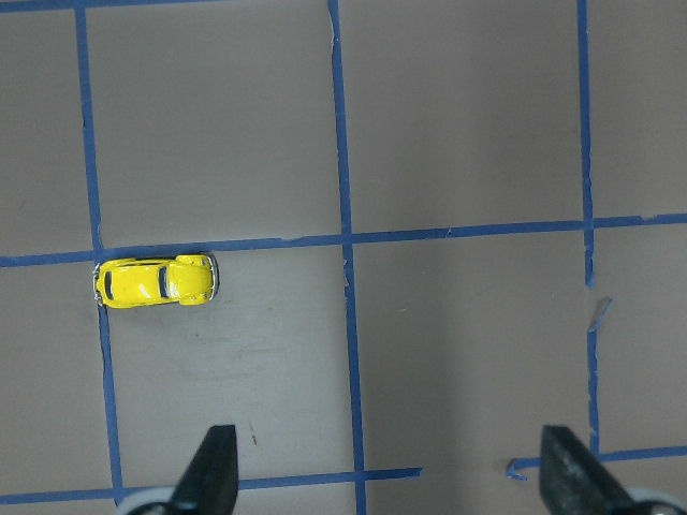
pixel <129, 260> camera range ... 47.4 cm
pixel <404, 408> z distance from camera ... 50.2 cm
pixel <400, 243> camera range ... 49.4 cm
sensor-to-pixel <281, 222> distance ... 49.0 cm
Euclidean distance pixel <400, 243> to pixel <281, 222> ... 11.9 cm
